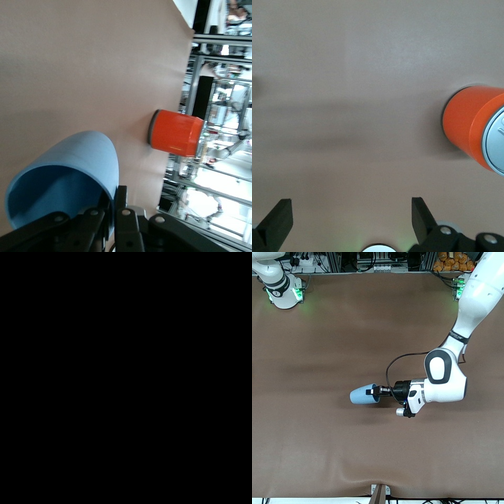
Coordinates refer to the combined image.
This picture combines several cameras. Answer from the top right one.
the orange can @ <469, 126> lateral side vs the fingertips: Right.
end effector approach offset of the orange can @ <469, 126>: 26 cm.
